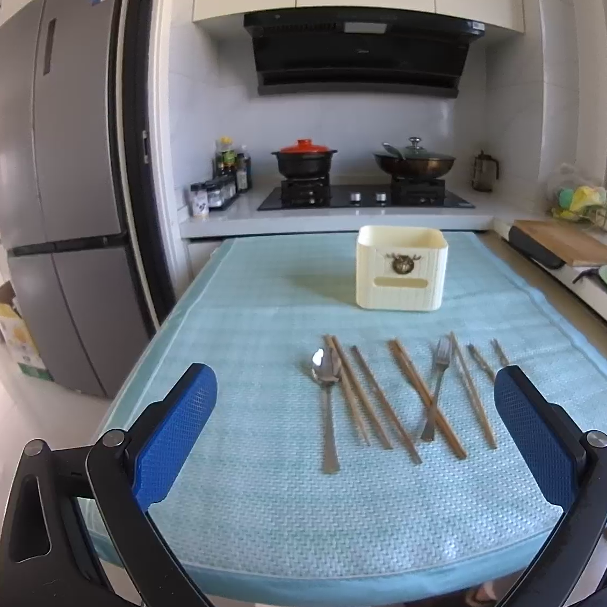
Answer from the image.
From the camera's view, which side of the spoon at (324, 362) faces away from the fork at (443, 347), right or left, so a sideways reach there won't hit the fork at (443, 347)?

left

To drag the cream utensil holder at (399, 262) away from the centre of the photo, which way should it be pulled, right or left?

right

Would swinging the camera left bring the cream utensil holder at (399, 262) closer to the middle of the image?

no

